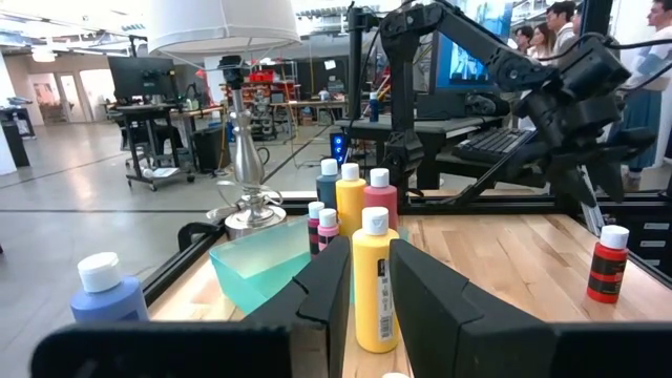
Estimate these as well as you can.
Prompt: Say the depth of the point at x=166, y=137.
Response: About 3777 mm

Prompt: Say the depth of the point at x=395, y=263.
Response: About 95 mm

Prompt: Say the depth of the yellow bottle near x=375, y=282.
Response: About 352 mm

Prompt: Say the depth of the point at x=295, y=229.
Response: About 594 mm

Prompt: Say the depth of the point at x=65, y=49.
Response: About 4892 mm

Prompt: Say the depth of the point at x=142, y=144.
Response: About 3740 mm

